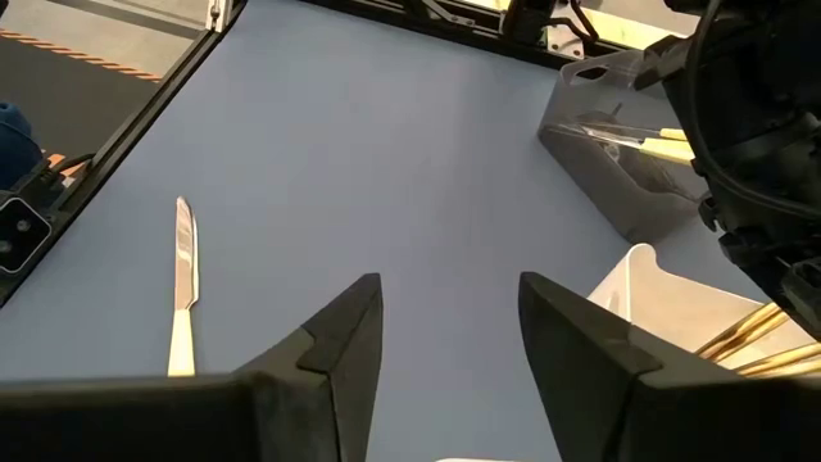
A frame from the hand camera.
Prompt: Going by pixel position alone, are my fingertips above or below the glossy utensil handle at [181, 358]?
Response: above

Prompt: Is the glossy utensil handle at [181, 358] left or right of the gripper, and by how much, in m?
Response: left by 0.168 m

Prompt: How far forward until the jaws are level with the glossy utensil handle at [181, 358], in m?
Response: 0.141 m

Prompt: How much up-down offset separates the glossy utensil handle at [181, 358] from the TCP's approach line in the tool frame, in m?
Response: down by 0.128 m

